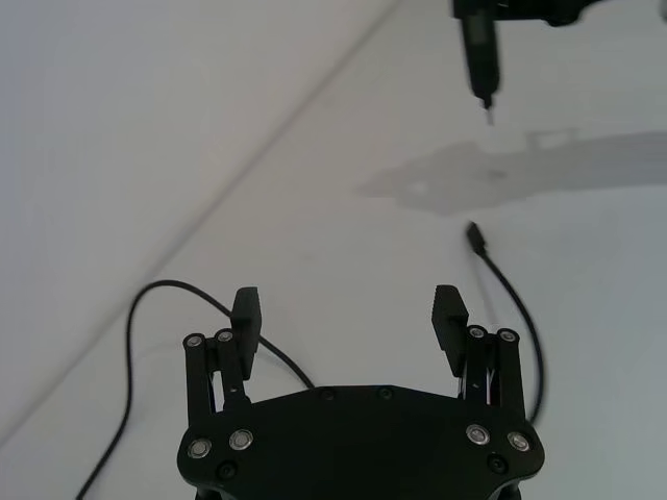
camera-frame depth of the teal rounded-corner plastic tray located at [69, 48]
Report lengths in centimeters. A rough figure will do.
There isn't a teal rounded-corner plastic tray in this view.
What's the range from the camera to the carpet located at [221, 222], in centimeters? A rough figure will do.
This photo doesn't show any carpet.
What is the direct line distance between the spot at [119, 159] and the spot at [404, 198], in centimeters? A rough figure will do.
From the spot at [119, 159] to the spot at [404, 198] it is 28 cm.
